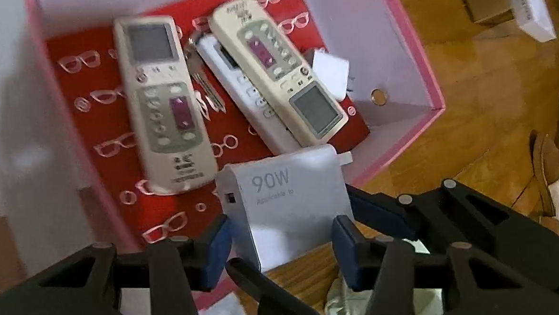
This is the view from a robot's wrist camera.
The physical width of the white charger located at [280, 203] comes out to 55 mm.
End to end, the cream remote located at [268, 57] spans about 141 mm.
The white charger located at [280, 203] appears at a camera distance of 146 mm.
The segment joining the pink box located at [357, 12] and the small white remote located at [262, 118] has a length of 151 mm.
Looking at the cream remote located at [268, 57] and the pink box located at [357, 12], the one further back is the pink box.
